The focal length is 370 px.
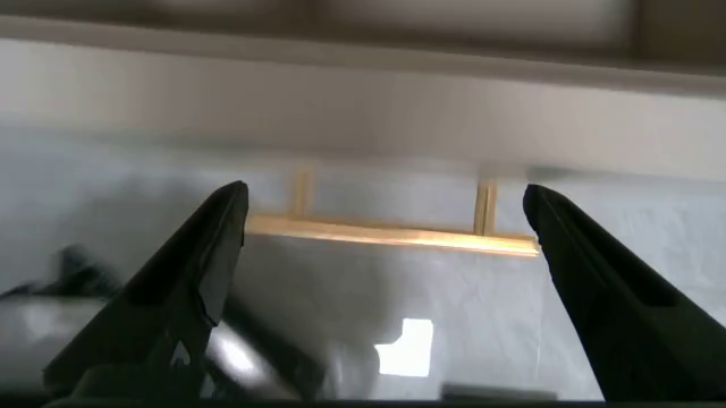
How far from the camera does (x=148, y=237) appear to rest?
0.268 metres

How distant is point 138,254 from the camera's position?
10.77 inches

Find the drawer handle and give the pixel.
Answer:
(391,235)
